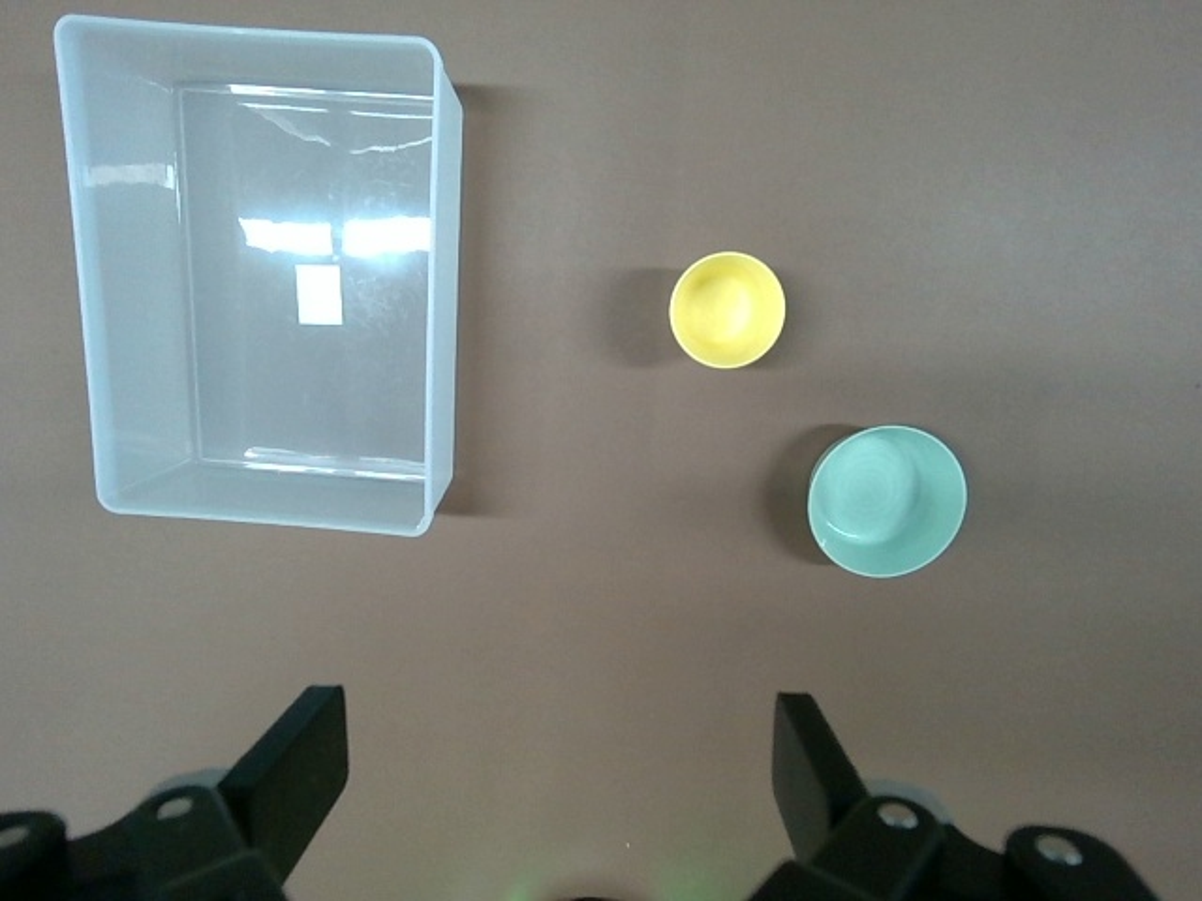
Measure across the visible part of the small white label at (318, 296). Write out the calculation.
True span ~ 4.5 cm
Endpoints: (317, 266), (320, 324)
Apparent span = sqrt((320 - 317)**2 + (324 - 266)**2) = 58 px
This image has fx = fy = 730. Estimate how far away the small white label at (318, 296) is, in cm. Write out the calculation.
Distance from the camera = focal length * true span / apparent span = 730 * 4.5 / 58 = 56.6 cm
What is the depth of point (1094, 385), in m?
0.571
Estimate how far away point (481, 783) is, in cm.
66.5
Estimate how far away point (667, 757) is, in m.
0.652
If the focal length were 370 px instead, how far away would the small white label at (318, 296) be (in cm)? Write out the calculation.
Distance from the camera = focal length * true span / apparent span = 370 * 4.5 / 58 = 28.7 cm
